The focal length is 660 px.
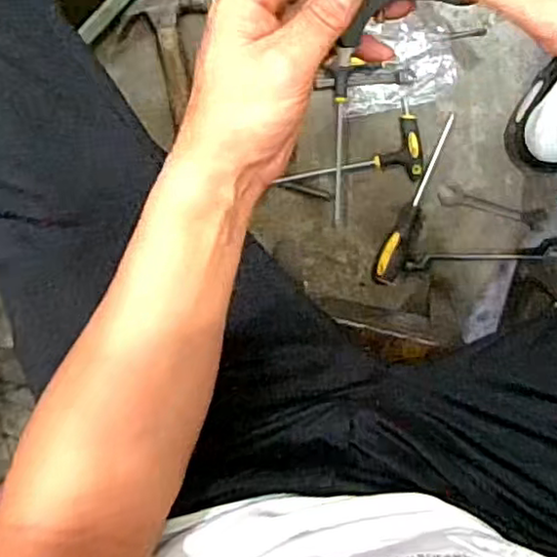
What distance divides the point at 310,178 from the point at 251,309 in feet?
1.098

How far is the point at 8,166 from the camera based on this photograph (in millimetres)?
526

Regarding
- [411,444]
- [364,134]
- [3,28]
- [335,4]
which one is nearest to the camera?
[335,4]

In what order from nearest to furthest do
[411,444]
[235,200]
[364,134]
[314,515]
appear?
1. [235,200]
2. [314,515]
3. [411,444]
4. [364,134]

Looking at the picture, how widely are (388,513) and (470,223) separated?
0.513m

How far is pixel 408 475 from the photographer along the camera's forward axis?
43.6cm

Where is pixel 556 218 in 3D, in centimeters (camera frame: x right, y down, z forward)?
(36.0, -7.5, 80.9)

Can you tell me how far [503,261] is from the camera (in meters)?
0.836

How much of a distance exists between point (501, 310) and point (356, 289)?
7.63 inches

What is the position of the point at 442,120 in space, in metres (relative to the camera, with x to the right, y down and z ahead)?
(0.206, -0.197, 0.791)

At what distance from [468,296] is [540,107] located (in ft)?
0.866

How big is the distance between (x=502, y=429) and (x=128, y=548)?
0.236m

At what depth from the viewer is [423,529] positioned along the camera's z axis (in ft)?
1.218

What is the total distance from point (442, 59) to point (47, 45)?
449 millimetres

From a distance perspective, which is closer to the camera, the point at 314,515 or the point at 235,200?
the point at 235,200

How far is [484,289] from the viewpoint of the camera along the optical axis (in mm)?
848

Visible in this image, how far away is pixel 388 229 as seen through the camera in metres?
0.831

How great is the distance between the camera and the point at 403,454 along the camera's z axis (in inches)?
17.41

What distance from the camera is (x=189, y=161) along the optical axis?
0.343 meters

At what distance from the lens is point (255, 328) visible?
0.526m

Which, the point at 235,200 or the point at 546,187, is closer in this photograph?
the point at 235,200

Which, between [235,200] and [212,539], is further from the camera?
[212,539]

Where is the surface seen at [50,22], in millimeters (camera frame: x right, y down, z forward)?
(-182, -210, 551)
